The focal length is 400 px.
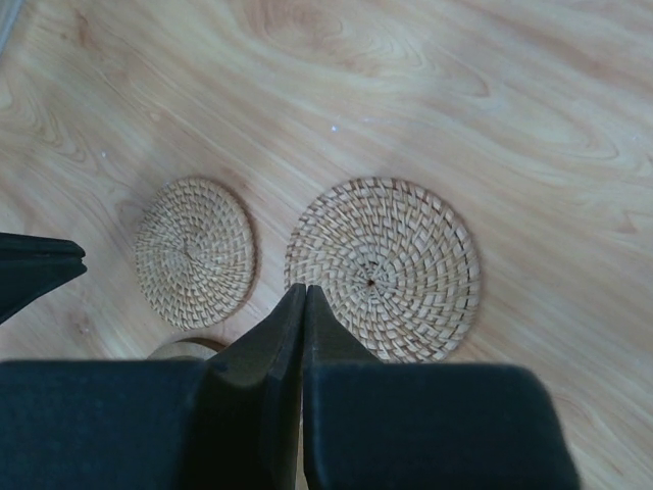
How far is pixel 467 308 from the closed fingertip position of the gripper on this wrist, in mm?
92

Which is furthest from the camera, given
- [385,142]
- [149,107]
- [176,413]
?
[149,107]

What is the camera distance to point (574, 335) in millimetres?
181

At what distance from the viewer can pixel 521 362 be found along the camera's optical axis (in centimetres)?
19.0

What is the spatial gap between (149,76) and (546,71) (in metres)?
0.244

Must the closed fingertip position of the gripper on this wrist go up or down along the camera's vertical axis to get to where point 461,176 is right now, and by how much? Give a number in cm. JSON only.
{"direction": "up", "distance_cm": 5.3}

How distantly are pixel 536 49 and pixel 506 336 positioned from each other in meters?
0.136

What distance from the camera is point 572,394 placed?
0.182 metres

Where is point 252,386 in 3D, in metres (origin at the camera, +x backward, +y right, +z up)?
(-0.042, -0.008, -0.015)

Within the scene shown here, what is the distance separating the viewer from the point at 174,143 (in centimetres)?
26.6

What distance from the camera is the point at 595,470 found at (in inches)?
7.06

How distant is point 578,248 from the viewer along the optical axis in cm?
17.9

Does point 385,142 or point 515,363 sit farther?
point 385,142

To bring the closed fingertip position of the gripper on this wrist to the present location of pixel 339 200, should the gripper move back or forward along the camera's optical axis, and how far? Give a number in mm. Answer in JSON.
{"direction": "forward", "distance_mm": 71}

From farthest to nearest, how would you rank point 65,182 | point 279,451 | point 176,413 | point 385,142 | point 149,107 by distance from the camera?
point 65,182, point 149,107, point 385,142, point 279,451, point 176,413

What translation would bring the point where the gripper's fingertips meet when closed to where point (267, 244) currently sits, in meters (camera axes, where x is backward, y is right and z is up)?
(-0.093, -0.027, 0.018)

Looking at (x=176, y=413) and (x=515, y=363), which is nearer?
(x=176, y=413)

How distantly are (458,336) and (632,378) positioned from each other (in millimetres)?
74

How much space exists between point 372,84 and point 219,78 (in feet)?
0.332

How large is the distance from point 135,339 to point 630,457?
29.5cm

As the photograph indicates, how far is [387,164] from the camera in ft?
0.695

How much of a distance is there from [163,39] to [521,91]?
0.227 meters

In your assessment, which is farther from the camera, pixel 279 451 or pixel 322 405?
pixel 279 451

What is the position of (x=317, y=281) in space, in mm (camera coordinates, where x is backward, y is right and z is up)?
(-228, -3, -22)

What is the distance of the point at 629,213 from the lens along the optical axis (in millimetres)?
172

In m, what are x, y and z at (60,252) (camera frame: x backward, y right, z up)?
(-0.198, -0.132, -0.005)

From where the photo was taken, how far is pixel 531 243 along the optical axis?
187 mm
